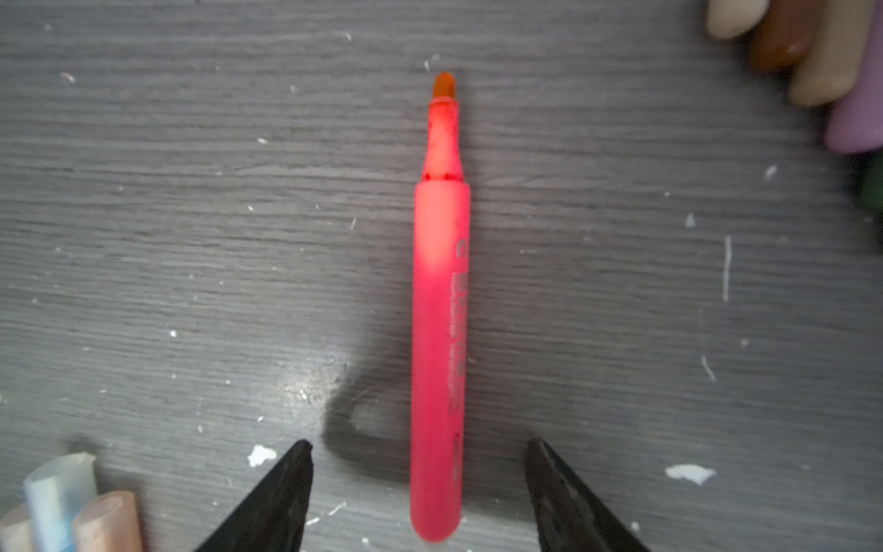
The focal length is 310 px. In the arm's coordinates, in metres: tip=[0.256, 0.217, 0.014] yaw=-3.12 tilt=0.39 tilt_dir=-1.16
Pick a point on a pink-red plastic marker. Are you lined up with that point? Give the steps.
Pink-red plastic marker: at (439, 311)
Where the gripper would land: (428, 454)
Gap right in the image ≈ 0.004 m
Gap up in the image ≈ 0.045 m
Image right, in the arm's axes = (cos(yaw), sin(yaw)) = (cos(-3.12), sin(-3.12)) = (-1.000, -0.022)
Image up, in the arm's axes = (-sin(yaw), cos(yaw)) = (0.022, -1.000)
Move = gap right · image right + gap up · image up = 0.004 · (-1.000, -0.022) + 0.045 · (0.022, -1.000) = (-0.003, -0.045) m
Goal = tip + move = (0.256, 0.217) + (-0.003, -0.045) = (0.253, 0.172) m
Length of the move = √((-0.003)² + (-0.045)²) = 0.045 m
Lined up (within 0.02 m)? 0.045 ≥ 0.02, so no
